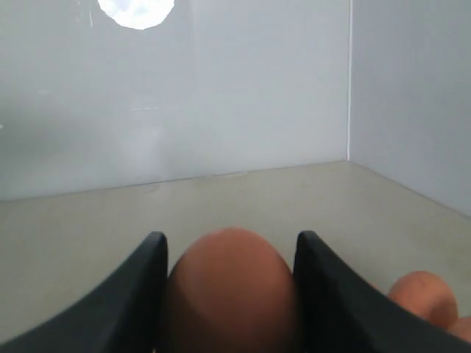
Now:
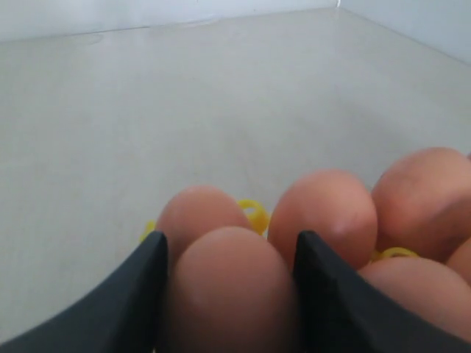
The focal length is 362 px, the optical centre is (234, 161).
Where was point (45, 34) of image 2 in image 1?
[115, 185]
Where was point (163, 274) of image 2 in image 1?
on the gripper
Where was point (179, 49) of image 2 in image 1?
[216, 196]
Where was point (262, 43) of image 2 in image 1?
[282, 191]
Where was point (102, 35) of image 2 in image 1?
[158, 185]
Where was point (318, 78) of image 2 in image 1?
[324, 220]
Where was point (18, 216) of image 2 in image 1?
hidden
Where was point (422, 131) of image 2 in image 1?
[405, 266]
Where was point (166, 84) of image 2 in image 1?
[204, 224]
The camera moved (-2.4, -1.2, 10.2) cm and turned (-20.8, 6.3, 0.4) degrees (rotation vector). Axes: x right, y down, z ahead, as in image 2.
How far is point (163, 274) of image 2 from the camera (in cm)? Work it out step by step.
In image 1: it moves with the camera, so can't triangulate
Depth ≈ 11.2 cm
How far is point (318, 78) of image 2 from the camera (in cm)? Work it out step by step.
In image 1: (324, 220)
Lens distortion: small
Without the rotation = (324, 220) rotated by (20.8, -6.3, -0.4) degrees = (283, 87)
Disparity in x = 283 - 318 = -35 px
Pixels from centre = 283 - 234 = 49 px
Depth = (focal length * move right - pixels from centre * move ahead) / disparity = (362 * (-2.4) - 49 * 10.2) / (-35) = (-868.8 - 499.8) / (-35) = -1368.6 / (-35) = 39.1 cm
